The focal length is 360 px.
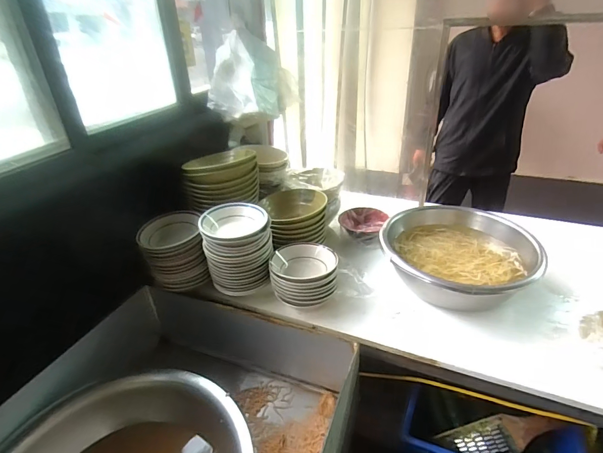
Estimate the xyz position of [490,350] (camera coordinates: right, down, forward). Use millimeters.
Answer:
(427, 280, 816)

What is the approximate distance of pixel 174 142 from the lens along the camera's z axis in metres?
1.03

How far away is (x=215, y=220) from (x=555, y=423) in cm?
87.9

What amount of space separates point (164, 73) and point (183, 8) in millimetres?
230

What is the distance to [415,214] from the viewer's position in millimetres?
1011

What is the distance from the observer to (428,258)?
97.7cm

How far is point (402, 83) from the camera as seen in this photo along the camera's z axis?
248.0 cm

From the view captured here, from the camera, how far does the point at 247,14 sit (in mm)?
1098

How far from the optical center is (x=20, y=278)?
0.74 m

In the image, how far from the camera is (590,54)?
1.78 m

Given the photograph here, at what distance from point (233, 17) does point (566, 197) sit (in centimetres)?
213.5

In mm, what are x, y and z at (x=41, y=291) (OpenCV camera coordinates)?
(-571, 144, 794)

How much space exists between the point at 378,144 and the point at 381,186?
0.32 metres

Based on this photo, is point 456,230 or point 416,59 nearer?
point 456,230

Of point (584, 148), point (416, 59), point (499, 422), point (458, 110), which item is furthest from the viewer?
point (416, 59)

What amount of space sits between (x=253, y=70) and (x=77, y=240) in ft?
2.19

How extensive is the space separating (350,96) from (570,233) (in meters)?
1.50

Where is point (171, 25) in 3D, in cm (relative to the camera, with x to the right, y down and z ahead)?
(-33.4, -51.7, 92.9)

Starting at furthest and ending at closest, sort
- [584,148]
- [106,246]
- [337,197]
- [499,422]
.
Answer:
1. [584,148]
2. [337,197]
3. [106,246]
4. [499,422]

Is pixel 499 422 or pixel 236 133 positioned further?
pixel 236 133

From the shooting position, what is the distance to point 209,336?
1212 millimetres

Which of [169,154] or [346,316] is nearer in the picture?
[346,316]

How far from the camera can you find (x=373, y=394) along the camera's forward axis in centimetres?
120.8
